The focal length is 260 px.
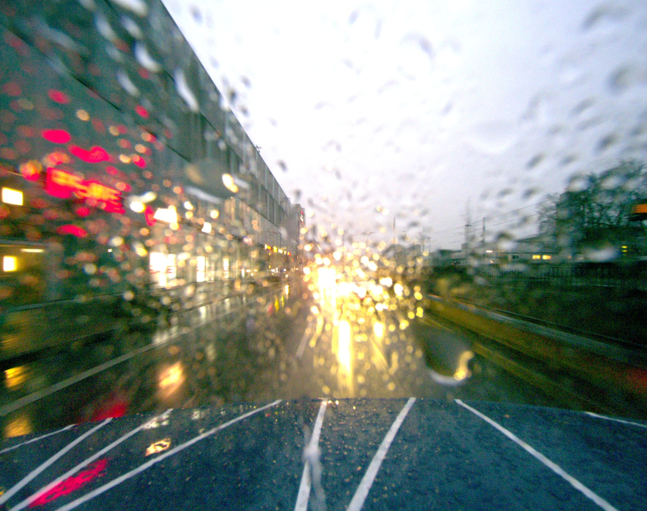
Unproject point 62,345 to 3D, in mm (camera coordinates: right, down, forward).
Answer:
(-5800, 2010, 5695)

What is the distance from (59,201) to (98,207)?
5.35ft

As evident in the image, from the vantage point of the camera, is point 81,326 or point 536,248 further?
point 536,248

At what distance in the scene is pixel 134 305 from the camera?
827 cm

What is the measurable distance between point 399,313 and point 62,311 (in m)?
12.1

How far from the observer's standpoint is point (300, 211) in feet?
263

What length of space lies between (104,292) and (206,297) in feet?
14.0

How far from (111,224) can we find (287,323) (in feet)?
34.9

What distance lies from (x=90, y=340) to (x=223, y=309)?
8.75 metres

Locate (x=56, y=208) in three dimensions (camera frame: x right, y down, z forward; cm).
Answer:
(-1005, -176, 994)

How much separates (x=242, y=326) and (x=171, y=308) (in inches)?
139

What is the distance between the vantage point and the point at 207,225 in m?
21.0

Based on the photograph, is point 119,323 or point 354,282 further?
point 354,282

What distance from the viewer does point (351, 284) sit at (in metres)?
10.8

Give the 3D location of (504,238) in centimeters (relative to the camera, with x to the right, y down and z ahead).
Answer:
(2715, -252, 3859)

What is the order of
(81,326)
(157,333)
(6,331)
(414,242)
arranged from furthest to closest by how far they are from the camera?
(414,242)
(157,333)
(81,326)
(6,331)

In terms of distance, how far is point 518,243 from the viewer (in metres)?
65.3

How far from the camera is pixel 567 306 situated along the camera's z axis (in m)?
9.32

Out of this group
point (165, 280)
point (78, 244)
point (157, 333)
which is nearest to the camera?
point (157, 333)

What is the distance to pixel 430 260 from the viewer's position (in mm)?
29789

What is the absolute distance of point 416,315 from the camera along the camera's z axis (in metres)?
7.64

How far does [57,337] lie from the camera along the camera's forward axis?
6.26m
